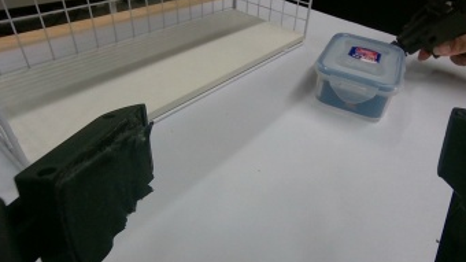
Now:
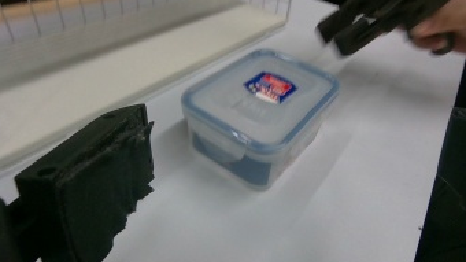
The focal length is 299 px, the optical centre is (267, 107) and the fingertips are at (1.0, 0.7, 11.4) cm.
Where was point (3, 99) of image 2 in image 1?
[45, 111]
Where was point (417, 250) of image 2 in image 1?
out of view
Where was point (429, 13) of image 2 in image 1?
[442, 41]
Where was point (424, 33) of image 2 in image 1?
[448, 54]
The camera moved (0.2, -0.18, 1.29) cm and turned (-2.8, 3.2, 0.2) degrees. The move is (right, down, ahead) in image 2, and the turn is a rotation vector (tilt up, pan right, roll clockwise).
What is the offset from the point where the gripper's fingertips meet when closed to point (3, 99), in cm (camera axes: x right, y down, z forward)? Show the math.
Same point in image 1: (45, 111)
Lens distortion: small
Corrected for the turn = (45, 111) rotated by (2.8, -3.2, -0.2) degrees = (18, 97)
Disparity in x = 18 − 3 = 15 px
Pixels from centre = 18 − 267 = -249 px
Depth = (focal length × move right − pixels from centre × move ahead) / disparity = (299 × 0.2 − (-249) × 1.29) / 15 = (59.8 − (-321.21)) / 15 = 381.01 / 15 = 25.4 cm
Right of the camera ≈ -22.7 cm
Down from the camera ≈ -0.7 cm
Offset = (right, down, depth) − fingertips = (-22.7, -0.7, 25.4) − (1.0, 0.7, 11.4) = (-23.7, -1.4, 14.0) cm
Would the fingertips close on that exact spot? no
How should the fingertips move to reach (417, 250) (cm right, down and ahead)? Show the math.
Same point in image 1: out of view, so can't triangulate
Estimated depth ≈ 20.6 cm
Right of the camera ≈ 10.5 cm
Down from the camera ≈ 10.0 cm
Offset = (right, down, depth) − fingertips = (10.5, 10.0, 20.6) − (1.0, 0.7, 11.4) = (9.5, 9.3, 9.2) cm
Would the fingertips close on that exact spot? no
